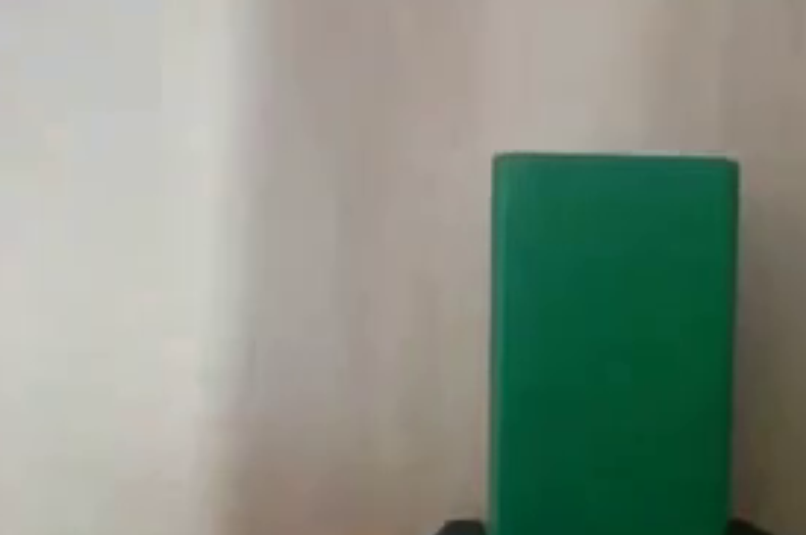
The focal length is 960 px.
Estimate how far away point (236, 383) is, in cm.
11.5
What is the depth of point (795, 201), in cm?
11.1
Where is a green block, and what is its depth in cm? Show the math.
Pixel: (613, 224)
Edges: (489, 514), (727, 519)
Span in pixels = √((727 − 489)² + (519 − 514)²) = 238 px
True span ≈ 2.3 cm
Depth = focal length × true span ÷ span in pixels = 960 × 2.3 ÷ 238 = 9.3 cm
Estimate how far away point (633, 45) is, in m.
0.11
